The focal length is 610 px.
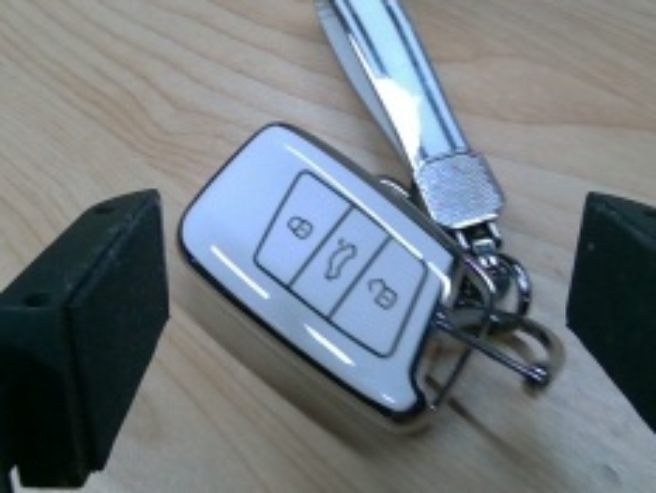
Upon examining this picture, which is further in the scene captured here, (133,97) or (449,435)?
(133,97)

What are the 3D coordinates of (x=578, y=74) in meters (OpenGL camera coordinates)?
(0.067, 0.046, -0.162)

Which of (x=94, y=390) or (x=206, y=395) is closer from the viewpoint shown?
(x=94, y=390)

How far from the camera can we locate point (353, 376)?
113 mm

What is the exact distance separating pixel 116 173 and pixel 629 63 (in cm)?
14.0

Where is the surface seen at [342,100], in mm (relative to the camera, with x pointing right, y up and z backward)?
(4, 40, -165)

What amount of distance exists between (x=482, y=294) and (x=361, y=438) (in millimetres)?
37

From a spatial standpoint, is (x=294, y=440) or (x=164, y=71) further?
(x=164, y=71)

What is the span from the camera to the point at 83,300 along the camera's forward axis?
68 mm

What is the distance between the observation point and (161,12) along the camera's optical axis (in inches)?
7.47

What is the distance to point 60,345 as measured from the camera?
6.6 cm

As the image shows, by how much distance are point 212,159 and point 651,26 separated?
128 mm

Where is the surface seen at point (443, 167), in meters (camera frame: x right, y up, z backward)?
(0.025, 0.017, -0.133)

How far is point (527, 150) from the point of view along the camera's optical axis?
5.99 inches

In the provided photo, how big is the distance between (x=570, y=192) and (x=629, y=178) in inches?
0.58

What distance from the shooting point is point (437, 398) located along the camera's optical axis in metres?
0.12

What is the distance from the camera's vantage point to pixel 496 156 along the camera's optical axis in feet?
0.50

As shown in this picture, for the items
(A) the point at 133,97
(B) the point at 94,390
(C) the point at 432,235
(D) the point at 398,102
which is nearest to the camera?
(B) the point at 94,390

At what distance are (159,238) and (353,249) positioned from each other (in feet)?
0.13

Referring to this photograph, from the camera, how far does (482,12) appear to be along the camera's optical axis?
0.18 m

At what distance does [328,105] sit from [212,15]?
0.06 metres

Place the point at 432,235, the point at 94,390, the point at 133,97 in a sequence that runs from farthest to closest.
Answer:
the point at 133,97, the point at 432,235, the point at 94,390

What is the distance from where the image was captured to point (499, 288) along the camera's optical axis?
122 millimetres
